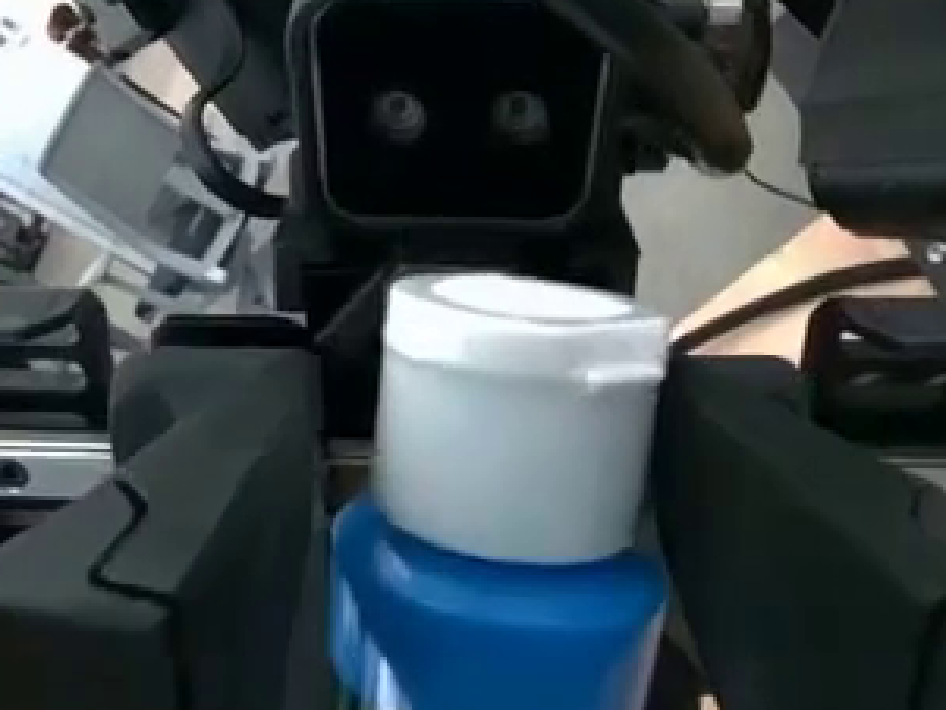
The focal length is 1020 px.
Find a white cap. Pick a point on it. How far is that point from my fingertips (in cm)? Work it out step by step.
Where the fingertips would meet: at (483, 399), depth: about 10.9 cm
White cap: at (523, 372), depth: about 9.0 cm
Ahead = object depth - fingertip depth = 9.0 - 10.9 = -1.9 cm
Right of the fingertips: about 0.2 cm
Down from the fingertips: about -0.6 cm
Straight-line distance = sqrt(ahead^2 + right^2 + down^2) = sqrt((-1.9)^2 + 0.2^2 + (-0.6)^2) = 2.0 cm
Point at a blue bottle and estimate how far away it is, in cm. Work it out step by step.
Pixel: (495, 589)
Edge pixels: (334, 529), (630, 529)
Size in the image = 630 - 334 = 296 px
Real size: about 2.8 cm
Depth = focal length * real size / size in the image = 1020 * 2.8 / 296 = 9.6 cm
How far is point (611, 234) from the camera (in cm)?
16.8
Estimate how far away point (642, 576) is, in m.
0.095
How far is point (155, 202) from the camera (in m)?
3.239
